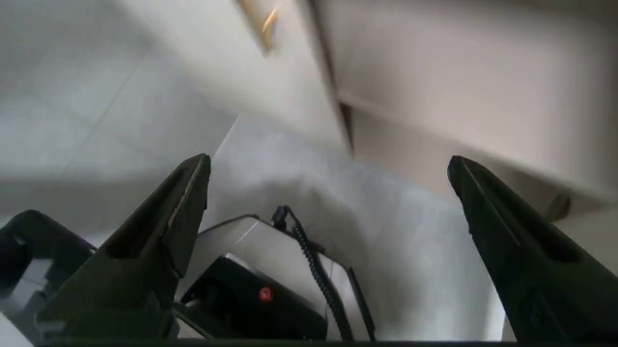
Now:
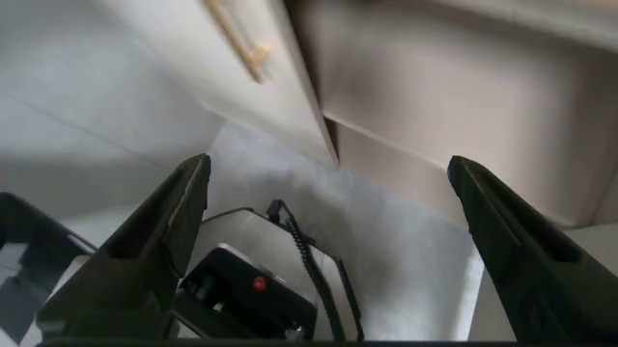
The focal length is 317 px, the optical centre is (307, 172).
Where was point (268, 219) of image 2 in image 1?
[274, 226]
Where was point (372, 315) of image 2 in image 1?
[387, 330]
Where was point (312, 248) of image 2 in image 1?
[320, 255]
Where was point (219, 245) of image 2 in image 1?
[223, 254]
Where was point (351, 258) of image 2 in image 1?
[363, 267]
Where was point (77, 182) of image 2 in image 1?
[76, 191]
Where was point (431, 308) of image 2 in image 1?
[450, 319]
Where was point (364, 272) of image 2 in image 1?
[377, 281]
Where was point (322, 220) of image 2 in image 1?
[330, 227]
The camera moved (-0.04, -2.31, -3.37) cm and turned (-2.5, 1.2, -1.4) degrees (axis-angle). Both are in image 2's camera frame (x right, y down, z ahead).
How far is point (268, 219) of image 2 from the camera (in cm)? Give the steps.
Match in image 1: (274, 226)
Lens distortion: small
With the camera's turn undone = (274, 226) rotated by (2.5, -1.2, 1.4) degrees = (266, 211)
Shift in y = 211 − 219 = -8 px, too small to triangulate
Depth ≈ 72.3 cm
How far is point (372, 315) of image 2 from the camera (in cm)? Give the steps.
Match in image 1: (387, 330)
Lens distortion: small
With the camera's turn undone = (387, 330) rotated by (2.5, -1.2, 1.4) degrees = (375, 314)
Shift in x = 375 − 372 = 3 px, too small to triangulate
Depth ≈ 80.8 cm
